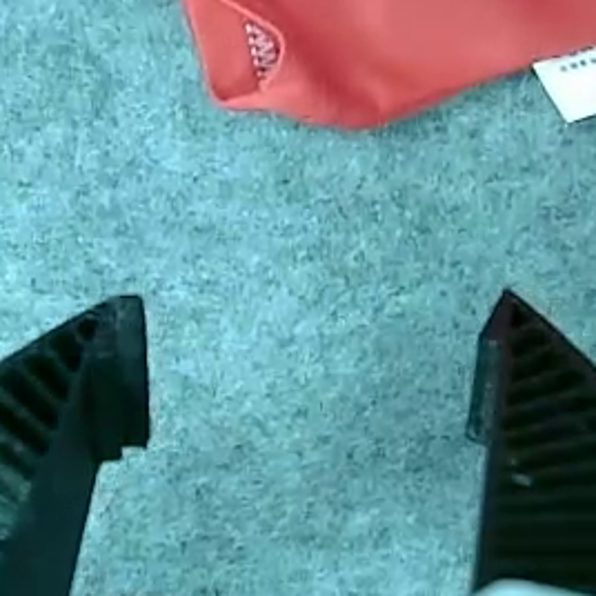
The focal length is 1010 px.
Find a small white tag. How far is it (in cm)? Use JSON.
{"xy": [579, 87], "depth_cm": 21.9}
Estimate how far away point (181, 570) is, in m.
0.253
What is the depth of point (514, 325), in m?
0.123
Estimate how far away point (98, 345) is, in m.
0.119
